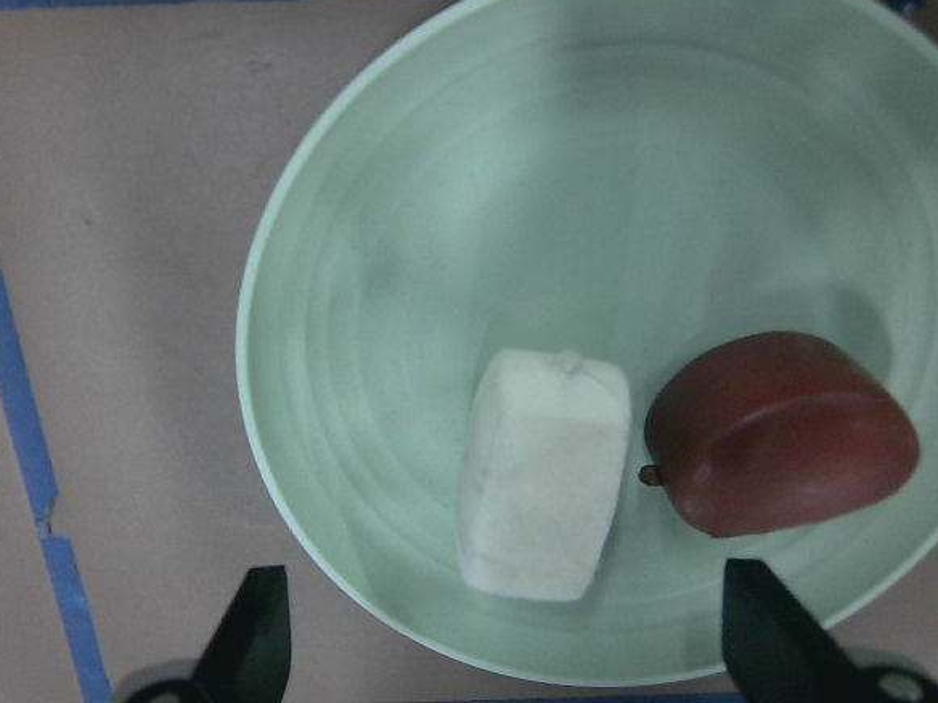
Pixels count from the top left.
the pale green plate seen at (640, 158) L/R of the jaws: Right.
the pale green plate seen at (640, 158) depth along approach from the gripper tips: 1.6 inches.
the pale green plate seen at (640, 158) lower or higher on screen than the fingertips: Higher.
